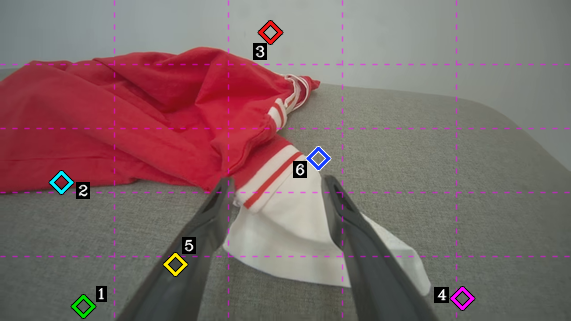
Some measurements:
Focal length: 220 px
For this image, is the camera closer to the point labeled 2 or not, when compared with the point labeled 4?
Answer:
No
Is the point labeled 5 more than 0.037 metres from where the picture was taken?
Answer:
Yes
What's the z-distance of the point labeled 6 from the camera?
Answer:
About 0.197 metres
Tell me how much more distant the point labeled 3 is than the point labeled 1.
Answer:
About 0.332 metres
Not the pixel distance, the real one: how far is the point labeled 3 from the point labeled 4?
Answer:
About 0.508 metres
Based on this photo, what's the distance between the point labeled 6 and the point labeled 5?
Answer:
About 0.153 metres
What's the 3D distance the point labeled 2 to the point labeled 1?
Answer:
About 0.100 metres
